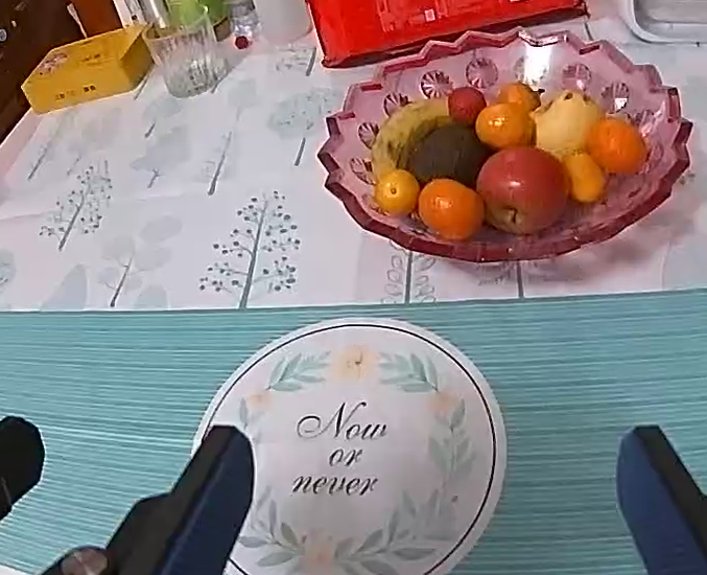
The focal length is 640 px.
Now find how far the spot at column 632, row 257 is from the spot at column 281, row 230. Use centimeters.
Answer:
They're about 28.2 centimeters apart.
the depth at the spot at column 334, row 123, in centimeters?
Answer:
49.2 centimeters or so.
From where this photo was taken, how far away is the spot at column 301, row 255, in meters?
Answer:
Somewhere near 0.507 meters.
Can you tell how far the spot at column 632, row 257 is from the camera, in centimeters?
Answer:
Approximately 43.0 centimeters.
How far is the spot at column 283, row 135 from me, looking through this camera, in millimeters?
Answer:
That's 618 millimeters.
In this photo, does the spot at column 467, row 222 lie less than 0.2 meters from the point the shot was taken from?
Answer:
no
